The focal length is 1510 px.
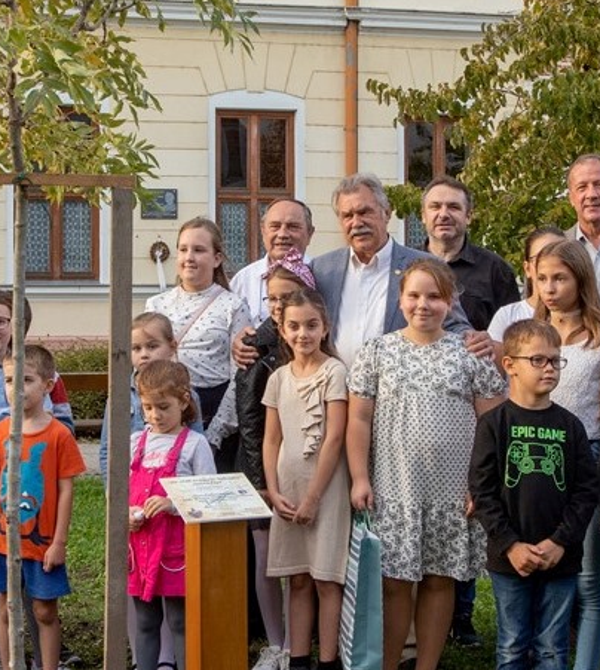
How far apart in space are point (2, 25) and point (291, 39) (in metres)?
14.2

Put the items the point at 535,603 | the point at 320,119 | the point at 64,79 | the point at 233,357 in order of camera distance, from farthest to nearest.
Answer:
the point at 320,119
the point at 233,357
the point at 535,603
the point at 64,79

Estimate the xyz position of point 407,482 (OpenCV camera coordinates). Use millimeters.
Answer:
(449, 613, 6275)

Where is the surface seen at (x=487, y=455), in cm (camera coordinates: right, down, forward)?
(70, 45, 561)

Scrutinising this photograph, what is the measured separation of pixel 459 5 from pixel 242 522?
604 inches

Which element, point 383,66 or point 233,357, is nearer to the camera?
point 233,357

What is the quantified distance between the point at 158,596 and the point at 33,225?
11.8m

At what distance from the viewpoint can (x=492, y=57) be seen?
40.2ft

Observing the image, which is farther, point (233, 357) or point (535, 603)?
point (233, 357)

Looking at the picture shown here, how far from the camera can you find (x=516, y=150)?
11.9m

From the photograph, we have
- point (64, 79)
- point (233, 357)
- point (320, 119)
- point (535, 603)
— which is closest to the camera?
point (64, 79)

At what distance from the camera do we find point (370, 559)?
6.15 metres

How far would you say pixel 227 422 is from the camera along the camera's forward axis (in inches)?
272

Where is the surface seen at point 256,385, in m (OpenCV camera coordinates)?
(-0.19, 0.22, 6.63)

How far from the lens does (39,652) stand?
21.9 ft

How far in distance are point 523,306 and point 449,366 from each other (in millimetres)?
536

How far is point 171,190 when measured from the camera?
58.6 feet

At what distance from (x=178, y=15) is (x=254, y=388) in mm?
11665

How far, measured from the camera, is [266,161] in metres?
18.3

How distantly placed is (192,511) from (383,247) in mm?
2783

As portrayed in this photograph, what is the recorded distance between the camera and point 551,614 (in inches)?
219

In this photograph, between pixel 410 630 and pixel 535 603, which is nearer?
pixel 535 603

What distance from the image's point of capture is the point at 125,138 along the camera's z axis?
183 inches
